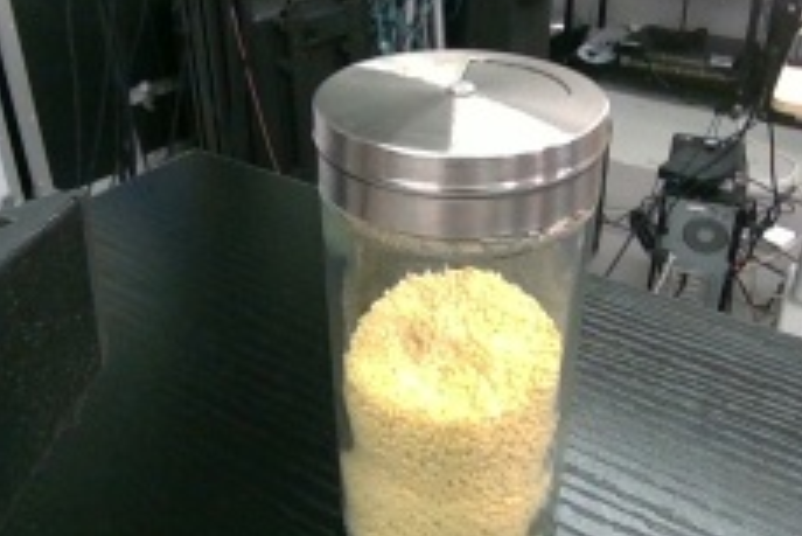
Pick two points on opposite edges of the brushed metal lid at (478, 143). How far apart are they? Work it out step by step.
Actual size ≈ 4.5 cm
Endpoints: (316, 143), (607, 143)
Apparent size = 607 - 316 = 291 px
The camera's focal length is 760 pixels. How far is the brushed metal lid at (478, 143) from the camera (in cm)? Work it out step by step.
Depth = focal length × actual size / apparent size = 760 × 4.5 / 291 = 11.8 cm
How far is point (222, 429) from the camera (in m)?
0.195
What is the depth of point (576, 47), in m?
3.148
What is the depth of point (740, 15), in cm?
287.2
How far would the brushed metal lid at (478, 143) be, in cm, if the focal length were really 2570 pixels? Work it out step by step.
Depth = focal length × actual size / apparent size = 2570 × 4.5 / 291 = 39.7 cm
